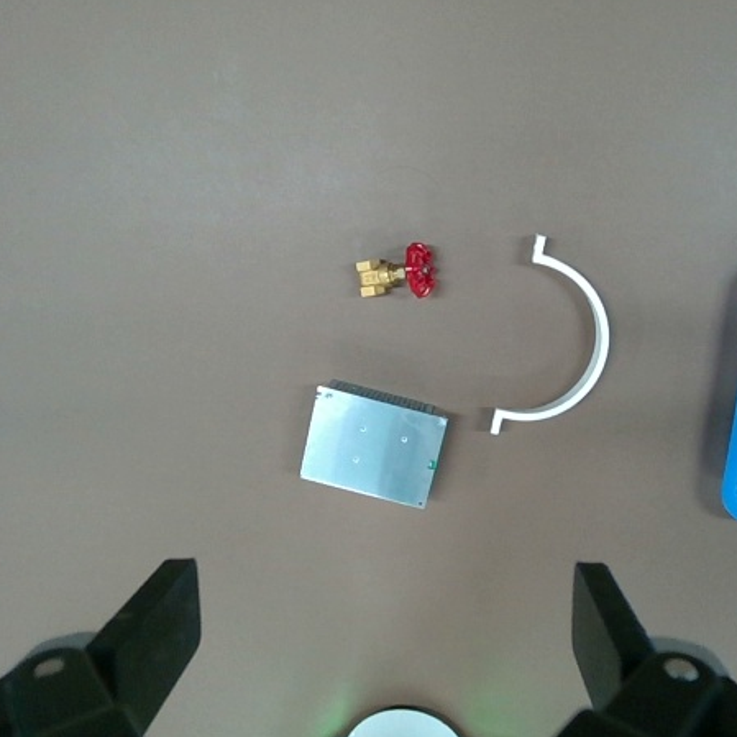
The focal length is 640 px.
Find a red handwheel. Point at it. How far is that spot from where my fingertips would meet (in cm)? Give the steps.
Where the fingertips would meet: at (385, 596), depth ~ 16.4 cm
Red handwheel: at (417, 255), depth ~ 58.5 cm
Forward = object depth - fingertip depth = 58.5 - 16.4 = 42.1 cm
Right of the fingertips ~ 0.3 cm
Down from the fingertips ~ -15.5 cm
Total distance = sqrt(forward**2 + right**2 + down**2) = sqrt(42.1**2 + 0.3**2 + (-15.5)**2) = 44.9 cm
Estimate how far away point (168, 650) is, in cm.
13.4
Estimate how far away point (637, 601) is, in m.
0.679
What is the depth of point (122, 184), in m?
0.632
